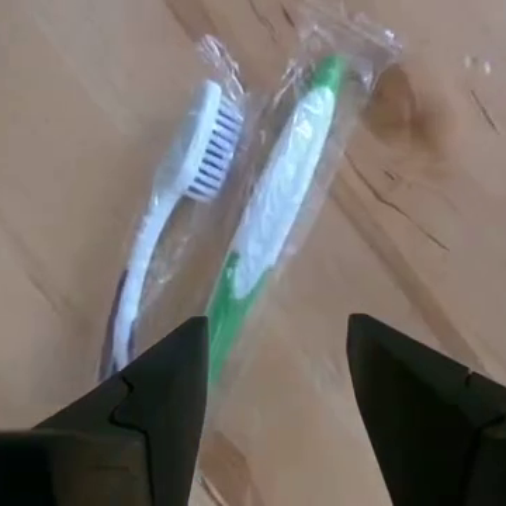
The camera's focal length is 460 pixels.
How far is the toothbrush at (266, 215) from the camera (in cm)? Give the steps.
Actual size ≈ 1.4 cm
Endpoints: (246, 207), (292, 227)
Size in the image = √((292 - 246)² + (227 - 207)²) = 50 px
Distance = focal length · actual size / size in the image = 460 · 1.4 / 50 = 12.9 cm
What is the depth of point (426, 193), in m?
0.130
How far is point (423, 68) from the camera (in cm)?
12.8
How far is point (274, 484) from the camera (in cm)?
13.9
